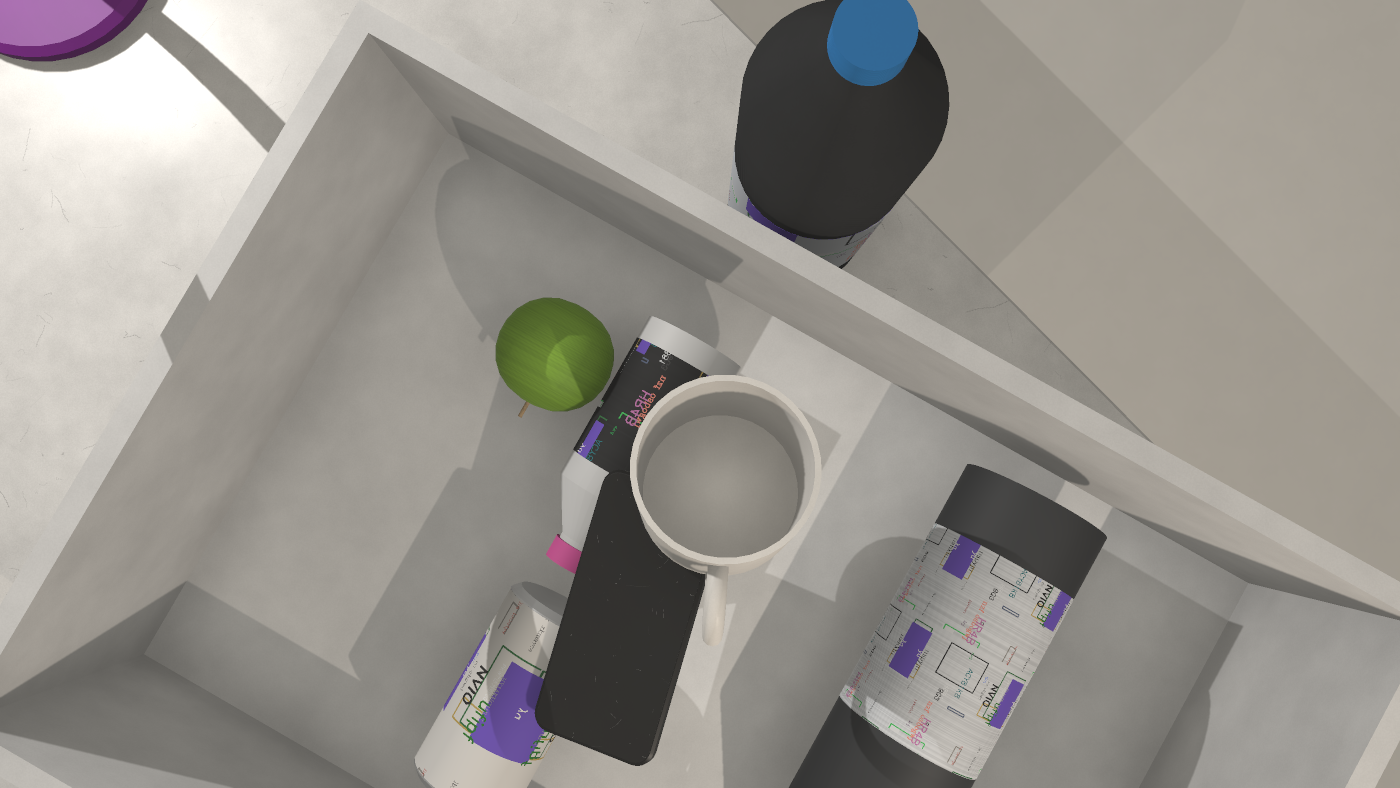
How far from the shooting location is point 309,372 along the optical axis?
680mm

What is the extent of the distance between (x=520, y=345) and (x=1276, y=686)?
458 mm

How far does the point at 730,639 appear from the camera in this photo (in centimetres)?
67.2

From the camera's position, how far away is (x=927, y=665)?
0.589 m

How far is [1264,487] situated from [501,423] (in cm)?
135.7

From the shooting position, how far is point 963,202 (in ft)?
5.383

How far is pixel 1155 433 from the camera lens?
1.624 metres

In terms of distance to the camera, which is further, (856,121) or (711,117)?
(711,117)

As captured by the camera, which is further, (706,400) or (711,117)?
(711,117)

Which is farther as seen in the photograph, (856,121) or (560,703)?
(560,703)

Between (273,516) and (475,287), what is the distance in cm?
19.0

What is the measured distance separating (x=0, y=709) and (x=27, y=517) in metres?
0.183

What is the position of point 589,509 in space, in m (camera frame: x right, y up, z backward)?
(-0.063, -0.066, -0.618)

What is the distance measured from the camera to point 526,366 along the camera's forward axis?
0.613 meters

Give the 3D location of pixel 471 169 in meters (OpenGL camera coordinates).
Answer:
(-0.145, 0.142, -0.686)

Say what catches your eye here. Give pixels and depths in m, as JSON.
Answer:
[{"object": "mug", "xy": [724, 480], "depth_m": 0.584}, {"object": "can", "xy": [497, 700], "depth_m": 0.605}]

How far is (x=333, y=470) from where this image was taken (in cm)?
67.7

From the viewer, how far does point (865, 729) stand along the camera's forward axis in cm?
59.4
